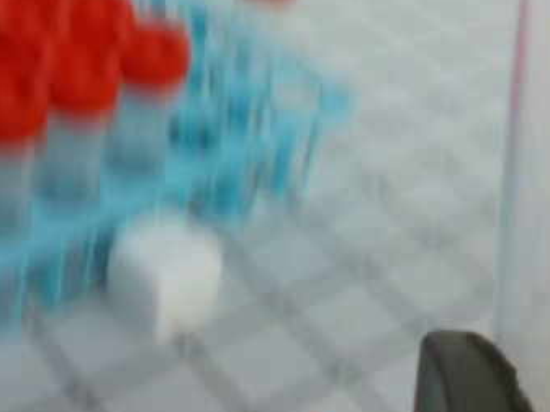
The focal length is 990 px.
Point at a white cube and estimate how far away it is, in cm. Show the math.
Location: (166, 259)
Edge pixels: (129, 322), (202, 225)
Span in pixels = √((202 − 129)² + (322 − 225)²) = 121 px
Actual span ≈ 5.2 cm
Depth = focal length × actual span ÷ span in pixels = 990 × 5.2 ÷ 121 = 42.5 cm
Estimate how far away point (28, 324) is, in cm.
40.9
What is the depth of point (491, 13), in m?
0.768
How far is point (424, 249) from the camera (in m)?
0.504
